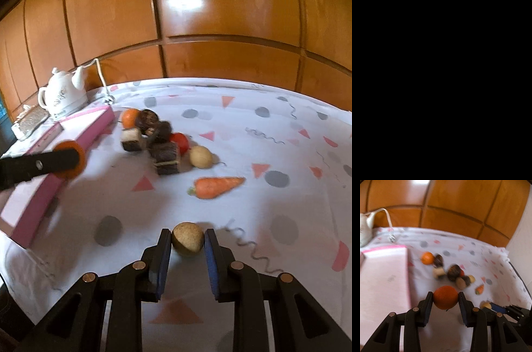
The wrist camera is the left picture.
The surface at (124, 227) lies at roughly 14 cm from the camera.
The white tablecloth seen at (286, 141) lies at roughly 22 cm from the camera.
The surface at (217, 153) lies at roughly 21 cm from the camera.
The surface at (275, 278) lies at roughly 6 cm from the camera.
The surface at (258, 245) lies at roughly 12 cm from the camera.
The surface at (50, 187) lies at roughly 17 cm from the camera.
